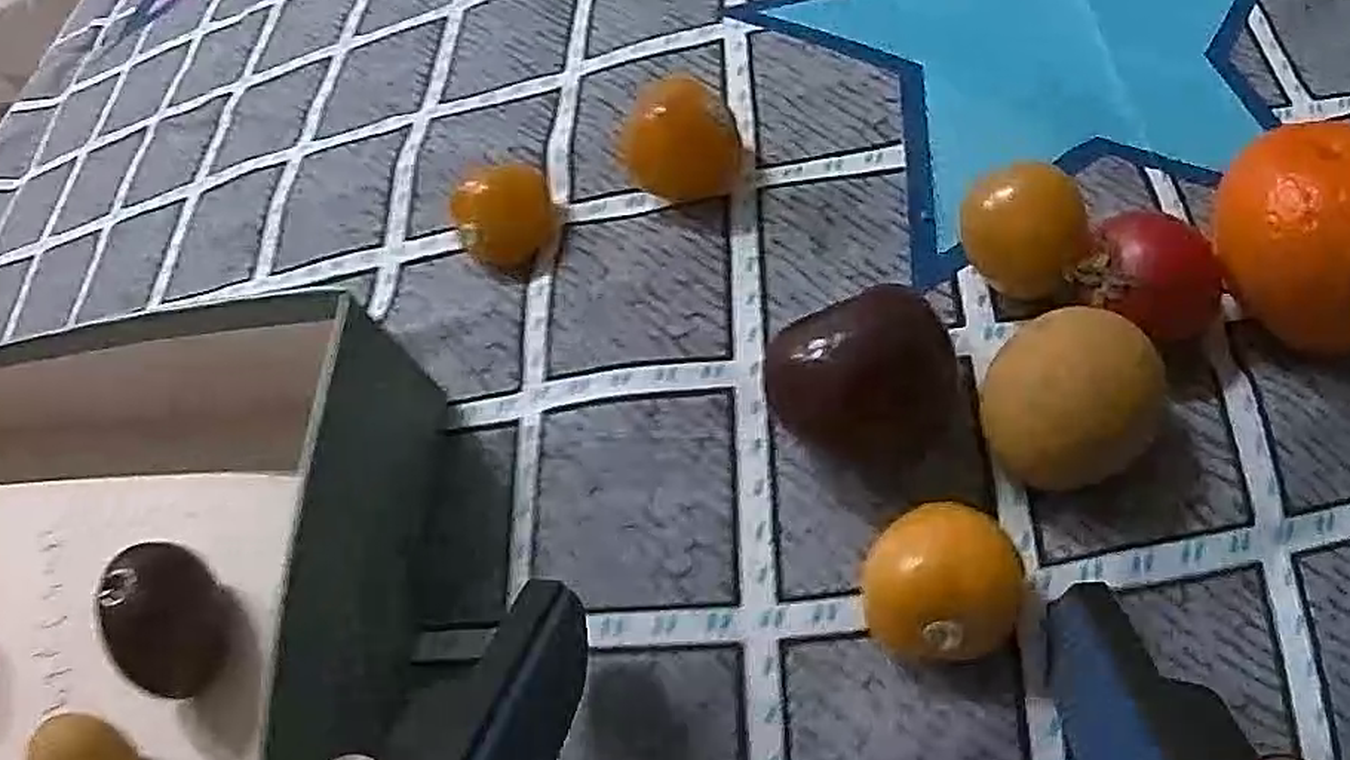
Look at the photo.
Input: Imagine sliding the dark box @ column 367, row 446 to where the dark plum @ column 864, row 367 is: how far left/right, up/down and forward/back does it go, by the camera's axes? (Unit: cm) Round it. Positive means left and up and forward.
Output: [-8, 1, 0]
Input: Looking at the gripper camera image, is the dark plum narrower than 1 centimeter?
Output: nope
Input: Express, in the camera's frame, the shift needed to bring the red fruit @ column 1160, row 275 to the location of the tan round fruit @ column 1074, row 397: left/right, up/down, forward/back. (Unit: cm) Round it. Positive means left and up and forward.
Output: [2, -2, -1]
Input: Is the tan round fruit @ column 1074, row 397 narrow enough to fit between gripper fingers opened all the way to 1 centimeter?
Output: nope
